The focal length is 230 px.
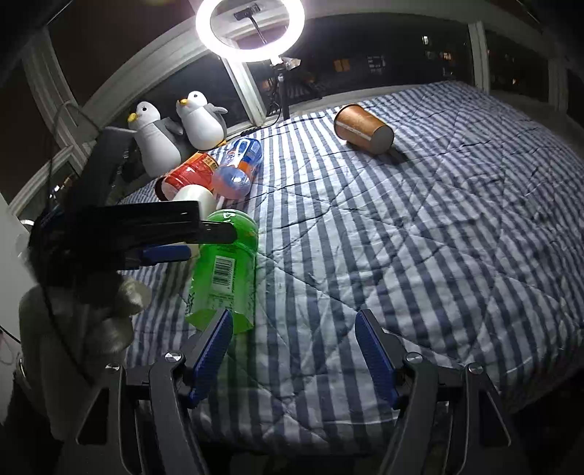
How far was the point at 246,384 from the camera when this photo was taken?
17.5 centimetres

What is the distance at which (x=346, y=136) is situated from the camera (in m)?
0.335

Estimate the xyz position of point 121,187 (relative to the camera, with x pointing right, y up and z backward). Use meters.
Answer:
(-0.775, 0.296, -0.770)

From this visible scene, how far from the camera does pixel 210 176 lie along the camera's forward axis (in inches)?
14.82

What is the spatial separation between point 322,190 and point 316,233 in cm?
7.9

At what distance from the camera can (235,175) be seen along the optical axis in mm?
328

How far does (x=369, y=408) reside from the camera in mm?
135

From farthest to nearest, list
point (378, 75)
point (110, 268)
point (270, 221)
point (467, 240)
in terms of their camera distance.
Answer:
point (378, 75) > point (270, 221) > point (467, 240) > point (110, 268)

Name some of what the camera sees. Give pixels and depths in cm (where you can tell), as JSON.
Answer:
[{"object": "orange cup", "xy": [362, 128], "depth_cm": 29.3}, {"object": "blanket", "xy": [419, 238], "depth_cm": 20.8}, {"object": "lit ring light", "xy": [250, 29]}]

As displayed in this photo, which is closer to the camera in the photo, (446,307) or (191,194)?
(446,307)

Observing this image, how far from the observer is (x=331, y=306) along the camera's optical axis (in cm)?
19.6

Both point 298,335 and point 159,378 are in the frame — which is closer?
point 159,378

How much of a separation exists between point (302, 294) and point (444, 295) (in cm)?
13.4

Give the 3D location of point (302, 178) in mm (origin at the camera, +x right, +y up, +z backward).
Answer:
(15, 116, -338)

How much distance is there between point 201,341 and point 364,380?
129 millimetres

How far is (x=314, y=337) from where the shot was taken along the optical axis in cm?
18.3

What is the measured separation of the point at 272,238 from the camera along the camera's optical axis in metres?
0.275

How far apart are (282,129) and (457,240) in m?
0.483
